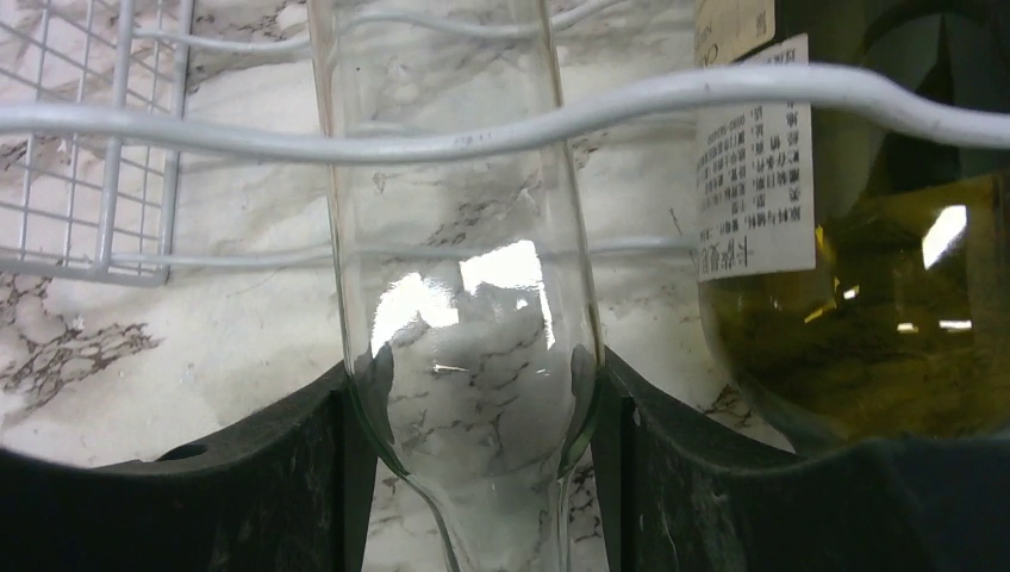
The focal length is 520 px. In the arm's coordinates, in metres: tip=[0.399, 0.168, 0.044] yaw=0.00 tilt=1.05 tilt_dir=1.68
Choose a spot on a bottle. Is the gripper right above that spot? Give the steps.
Bottle: pixel (853, 213)
Spot straight below the gripper: (489, 354)
Gap right in the image ≈ 0.078 m
Gap up in the image ≈ 0.021 m
Image right, in the arm's axes = (cos(yaw), sin(yaw)) = (cos(0.00), sin(0.00)) = (1.000, 0.000)
Image up, in the arm's axes = (-sin(yaw), cos(yaw)) = (0.000, 1.000)
Move = gap right × image right + gap up × image up = 0.078 × (1.000, 0.000) + 0.021 × (0.000, 1.000) = (0.078, 0.021) m
Goal = tip + move = (0.399, 0.168) + (0.078, 0.021) = (0.477, 0.189) m
Distance to move = √(0.078² + 0.021²) = 0.081 m
Lined up (within 0.02 m)? 0.081 ≥ 0.02, so no
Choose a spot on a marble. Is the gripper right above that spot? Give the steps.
Marble: pixel (138, 366)
Spot straight below the gripper: (489, 354)
Gap right in the image ≈ -0.142 m
Gap up in the image ≈ -0.002 m
Image right, in the arm's axes = (cos(yaw), sin(yaw)) = (cos(0.00), sin(0.00)) = (1.000, 0.000)
Image up, in the arm's axes = (-sin(yaw), cos(yaw)) = (0.000, 1.000)
Move = gap right × image right + gap up × image up = -0.142 × (1.000, 0.000) + (-0.002) × (0.000, 1.000) = (-0.142, -0.002) m
Goal = tip + move = (0.399, 0.168) + (-0.142, -0.002) = (0.257, 0.166) m
Distance to move = √((-0.142)² + (-0.002)²) = 0.142 m
Lined up (within 0.02 m)? 0.142 ≥ 0.02, so no
